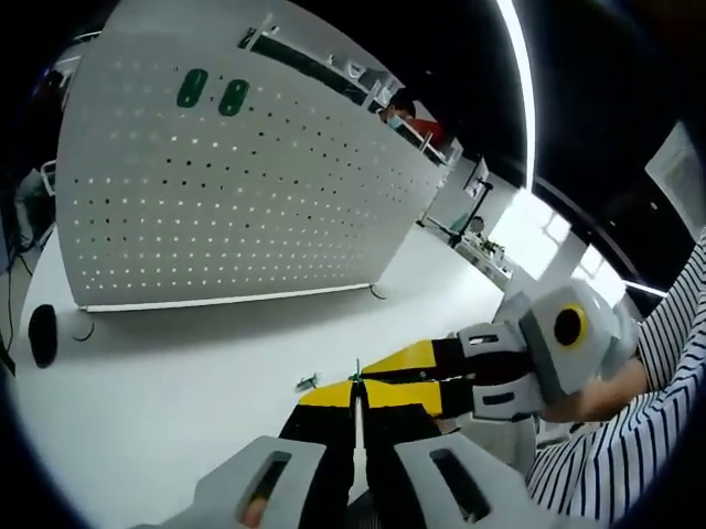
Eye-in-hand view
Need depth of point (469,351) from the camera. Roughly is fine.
14 cm

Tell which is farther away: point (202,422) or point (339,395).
Point (202,422)

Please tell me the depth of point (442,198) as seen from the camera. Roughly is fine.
477 cm

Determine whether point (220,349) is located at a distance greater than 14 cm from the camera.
Yes

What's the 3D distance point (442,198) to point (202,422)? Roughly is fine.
537 cm

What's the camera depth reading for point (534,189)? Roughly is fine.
390 cm

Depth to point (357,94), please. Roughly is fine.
223 cm

